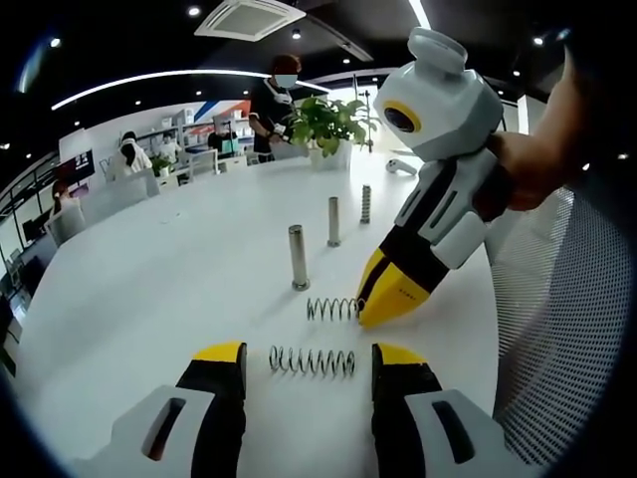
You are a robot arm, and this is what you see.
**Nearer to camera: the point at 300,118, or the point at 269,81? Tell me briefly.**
The closer one is the point at 300,118.

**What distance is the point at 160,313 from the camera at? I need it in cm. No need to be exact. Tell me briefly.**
That's 16 cm.

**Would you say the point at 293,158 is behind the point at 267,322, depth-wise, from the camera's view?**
Yes.

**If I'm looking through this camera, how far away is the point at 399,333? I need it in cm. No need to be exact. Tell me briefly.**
The depth is 14 cm.

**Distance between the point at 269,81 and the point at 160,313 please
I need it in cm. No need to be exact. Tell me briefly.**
Just about 169 cm.

